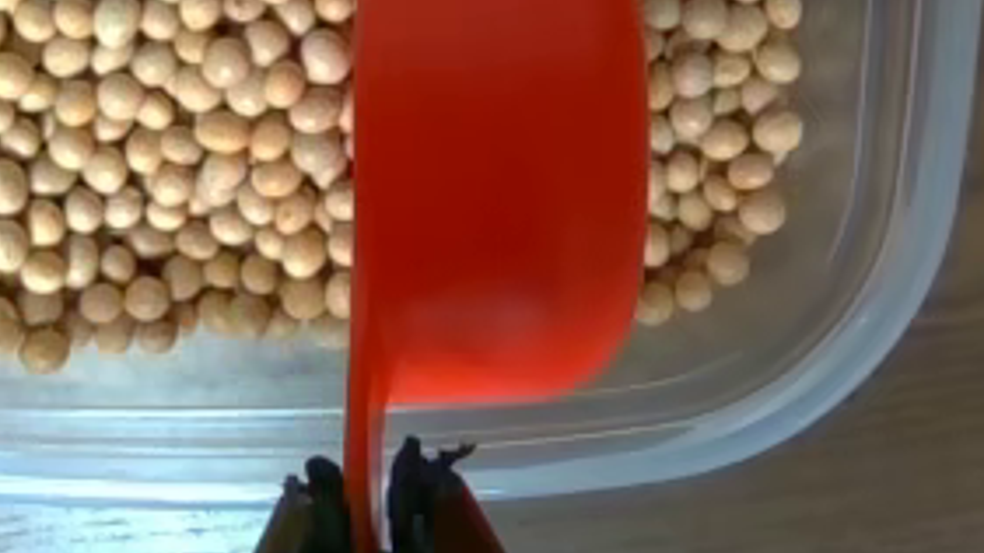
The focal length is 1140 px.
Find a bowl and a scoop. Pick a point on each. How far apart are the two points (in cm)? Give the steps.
Bowl: pixel (190, 425), depth ~ 16.0 cm
Scoop: pixel (502, 43), depth ~ 10.1 cm
Gap in the image plane ~ 5.9 cm
Depth gap = 16.0 - 10.1 = 5.9 cm
Straight-line distance = sqrt(gap in the image plane**2 + depth gap**2) = sqrt(5.9**2 + 5.9**2) = 8.3 cm
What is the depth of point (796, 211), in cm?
15.5
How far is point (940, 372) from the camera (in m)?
0.22
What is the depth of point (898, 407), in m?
0.23
